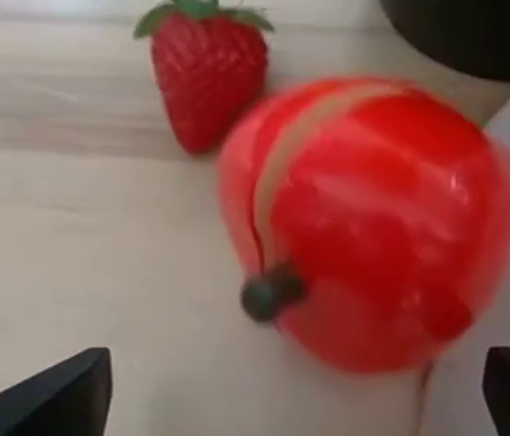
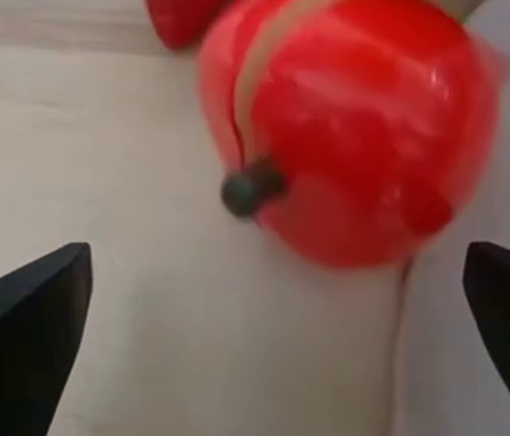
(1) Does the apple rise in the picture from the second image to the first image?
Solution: no
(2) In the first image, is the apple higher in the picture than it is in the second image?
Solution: no
